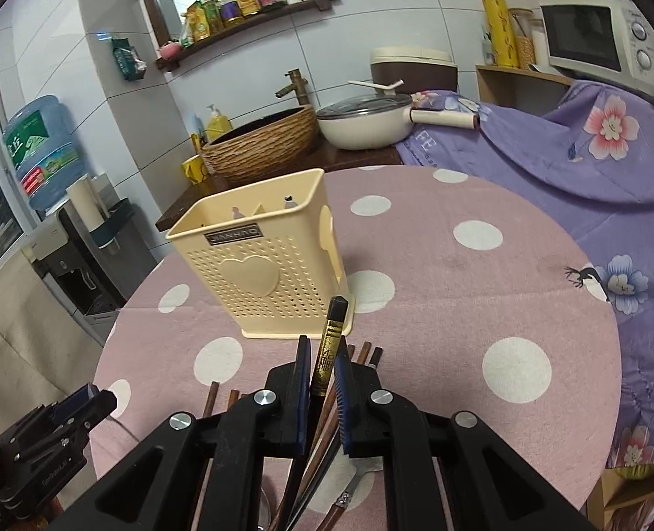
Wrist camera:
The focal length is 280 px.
Q1. What depth would a depth sensor at the camera report for the surface at column 285, row 282? A rough figure will do.
A1. 9 inches

Q2. What depth would a depth sensor at the camera report for the surface at column 256, row 285? A rough figure will do.
A2. 10 inches

Q3. In terms of distance from the camera, by what margin does the surface at column 227, row 148 exceed the surface at column 188, row 399? A rough figure will do.
A3. 17 inches

Q4. i need the depth for the surface at column 224, row 361
A rough figure will do.
A4. 11 inches

Q5. Is the surface at column 436, row 188 at less than 10 inches from the camera? Reply YES or NO.
A5. NO

Q6. Tell me the distance from the viewpoint to the surface at column 406, row 195. A rough figure will do.
A6. 18 inches

Q7. What distance separates the surface at column 256, row 285 from the surface at column 227, row 148? A rough figure will do.
A7. 24 inches

